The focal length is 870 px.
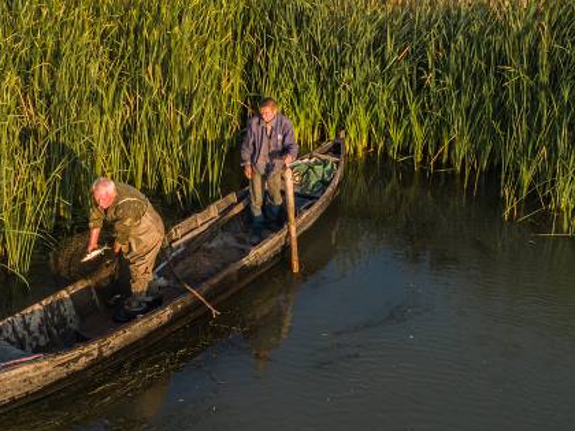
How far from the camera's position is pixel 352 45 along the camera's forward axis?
38.0 ft

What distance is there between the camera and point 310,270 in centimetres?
986

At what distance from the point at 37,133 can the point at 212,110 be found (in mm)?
2509

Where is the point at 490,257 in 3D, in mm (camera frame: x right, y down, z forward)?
(2290, 468, 10175)

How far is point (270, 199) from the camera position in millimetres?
10229

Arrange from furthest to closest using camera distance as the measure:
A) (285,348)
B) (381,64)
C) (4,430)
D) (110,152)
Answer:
1. (381,64)
2. (110,152)
3. (285,348)
4. (4,430)

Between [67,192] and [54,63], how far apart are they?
1462 millimetres

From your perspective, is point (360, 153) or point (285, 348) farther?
point (360, 153)

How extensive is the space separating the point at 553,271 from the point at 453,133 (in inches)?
96.0

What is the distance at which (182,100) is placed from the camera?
1069 cm

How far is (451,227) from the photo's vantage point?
10.9 metres

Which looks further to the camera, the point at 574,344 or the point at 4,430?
the point at 574,344

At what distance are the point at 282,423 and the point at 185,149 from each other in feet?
15.5

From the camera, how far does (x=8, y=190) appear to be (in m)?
8.31

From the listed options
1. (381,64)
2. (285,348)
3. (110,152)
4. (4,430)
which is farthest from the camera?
(381,64)

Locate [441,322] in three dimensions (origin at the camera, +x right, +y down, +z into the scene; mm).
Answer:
(1486, 1027, 8748)

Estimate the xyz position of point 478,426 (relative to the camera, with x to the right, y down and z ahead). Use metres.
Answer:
(1.50, 1.66, 7.21)

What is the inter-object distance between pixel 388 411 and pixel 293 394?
789mm

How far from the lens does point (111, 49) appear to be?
33.1 feet

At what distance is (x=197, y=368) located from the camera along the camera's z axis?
25.7ft

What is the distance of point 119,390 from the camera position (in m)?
7.40

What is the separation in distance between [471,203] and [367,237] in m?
1.60
